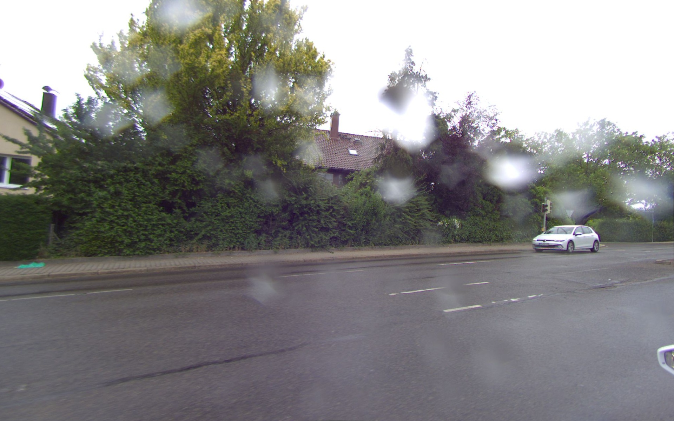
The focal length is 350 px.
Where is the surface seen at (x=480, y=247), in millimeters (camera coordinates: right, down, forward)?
(7410, 1746, 18141)

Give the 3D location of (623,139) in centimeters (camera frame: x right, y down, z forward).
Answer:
(3167, -791, 3857)

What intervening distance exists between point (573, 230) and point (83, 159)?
2234cm

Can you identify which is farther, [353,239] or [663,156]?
[663,156]

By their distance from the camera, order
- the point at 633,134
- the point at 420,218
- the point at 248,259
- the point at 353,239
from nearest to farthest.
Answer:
the point at 248,259 < the point at 353,239 < the point at 420,218 < the point at 633,134

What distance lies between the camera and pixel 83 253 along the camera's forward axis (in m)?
11.4

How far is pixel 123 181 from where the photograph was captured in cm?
1182

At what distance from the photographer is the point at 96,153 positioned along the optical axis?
37.5 feet

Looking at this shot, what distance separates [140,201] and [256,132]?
516 centimetres

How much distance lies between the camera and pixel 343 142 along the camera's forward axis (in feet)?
101

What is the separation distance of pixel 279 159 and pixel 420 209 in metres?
8.27

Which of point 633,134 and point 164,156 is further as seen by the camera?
point 633,134

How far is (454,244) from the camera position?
19.7m

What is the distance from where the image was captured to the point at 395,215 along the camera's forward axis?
18009 millimetres

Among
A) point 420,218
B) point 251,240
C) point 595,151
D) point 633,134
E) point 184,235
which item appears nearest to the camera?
point 184,235

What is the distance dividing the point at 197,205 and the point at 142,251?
2624 millimetres

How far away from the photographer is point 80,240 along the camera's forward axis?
11303 mm

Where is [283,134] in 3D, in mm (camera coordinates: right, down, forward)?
(-2196, -2983, 13618)

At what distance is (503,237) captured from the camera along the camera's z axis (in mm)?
22216

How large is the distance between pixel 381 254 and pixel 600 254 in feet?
30.5

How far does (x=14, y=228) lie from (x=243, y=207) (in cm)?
696

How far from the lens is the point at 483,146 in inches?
935

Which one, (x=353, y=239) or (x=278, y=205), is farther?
(x=353, y=239)
